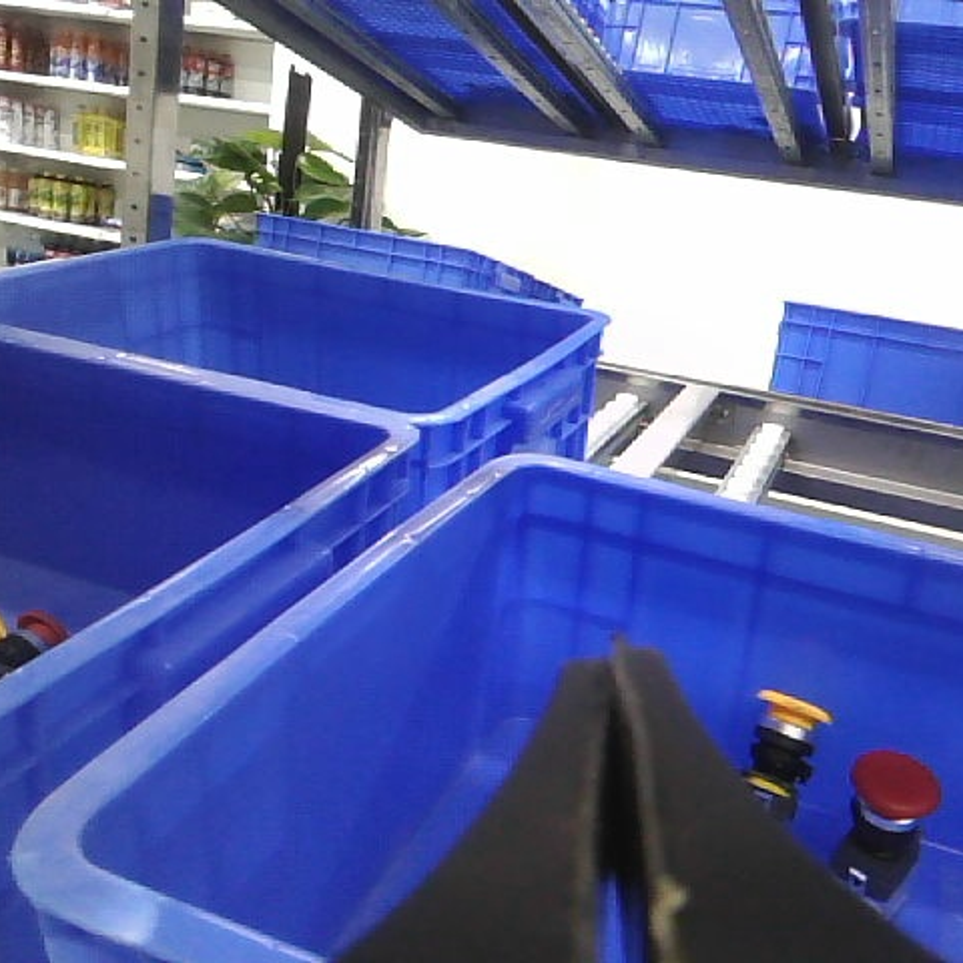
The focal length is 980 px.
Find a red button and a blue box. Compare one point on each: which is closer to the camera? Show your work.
Red button: pixel (895, 783), depth ≈ 42.6 cm
Blue box: pixel (143, 502), depth ≈ 59.0 cm
Depths: 42.6 < 59.0
Closer: red button
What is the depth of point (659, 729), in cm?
9.3
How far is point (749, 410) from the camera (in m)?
1.260
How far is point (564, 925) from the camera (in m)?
0.065
